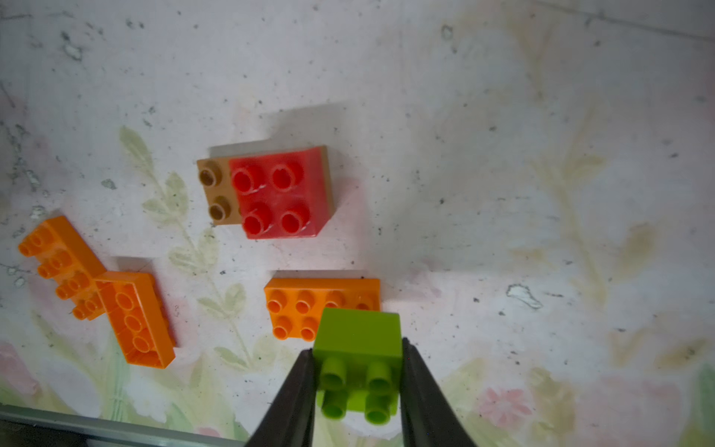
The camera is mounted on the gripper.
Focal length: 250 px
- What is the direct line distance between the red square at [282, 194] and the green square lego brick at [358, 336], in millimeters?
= 58
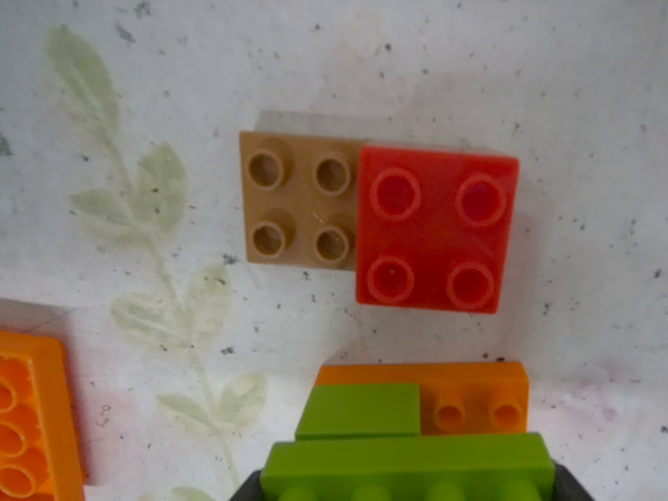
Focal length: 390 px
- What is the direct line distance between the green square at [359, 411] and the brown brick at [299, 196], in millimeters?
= 54
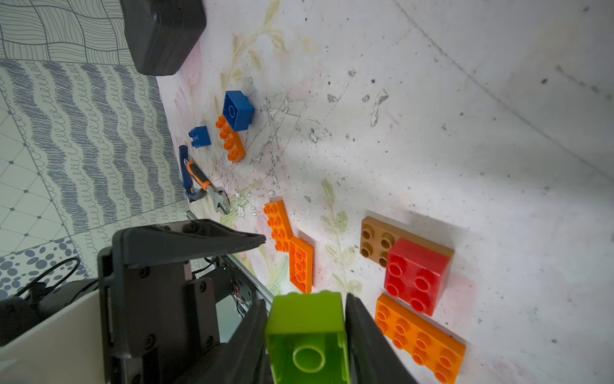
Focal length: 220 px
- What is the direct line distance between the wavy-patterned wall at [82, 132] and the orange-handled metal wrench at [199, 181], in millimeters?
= 307
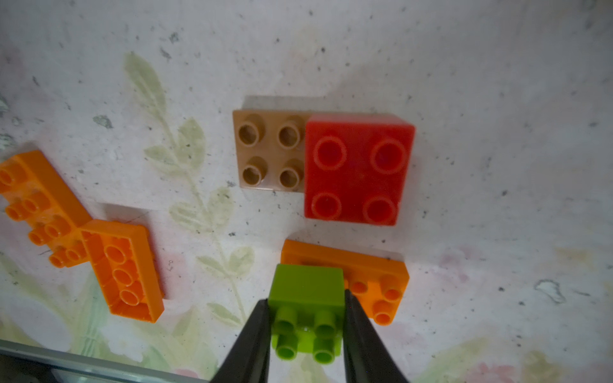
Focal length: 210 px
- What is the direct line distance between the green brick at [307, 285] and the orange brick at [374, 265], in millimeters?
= 36
